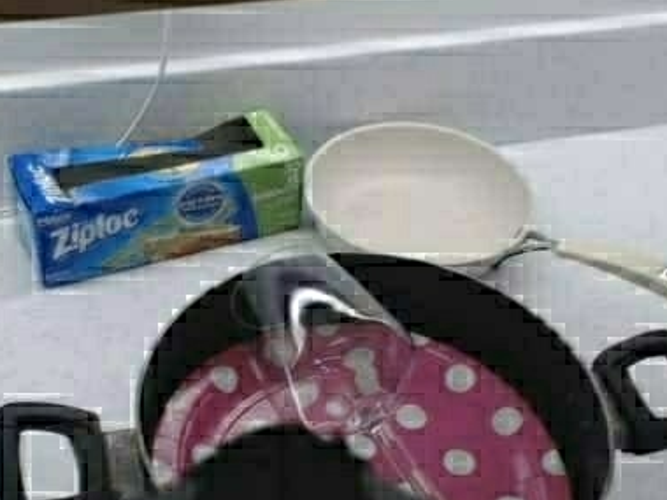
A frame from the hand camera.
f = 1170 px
Tell me if the Ziploc box is wider than 100mm. Yes or no? No.
Actual length of the Ziploc box, please. Judging from the image, the Ziploc box is about 181mm long.
Give me the range from the camera to the Ziploc box. The depth of the Ziploc box is 722mm.
